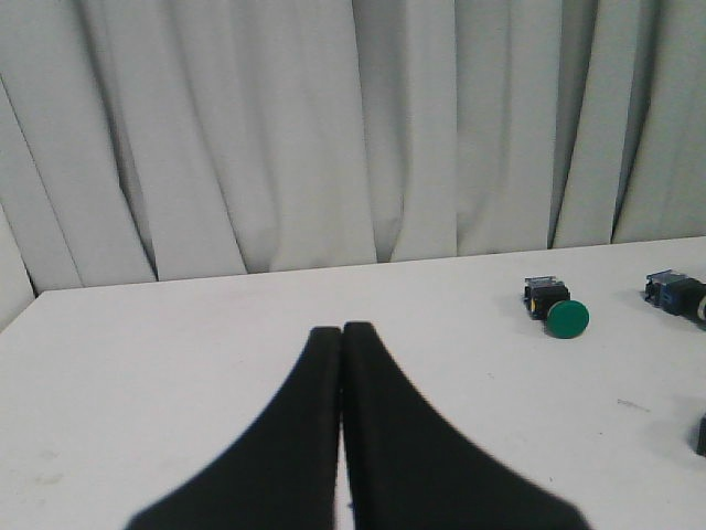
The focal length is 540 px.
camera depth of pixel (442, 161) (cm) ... 63
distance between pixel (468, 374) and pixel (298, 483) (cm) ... 44
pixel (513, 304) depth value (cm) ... 59
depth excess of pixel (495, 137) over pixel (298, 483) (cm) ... 56
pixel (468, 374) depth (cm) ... 49
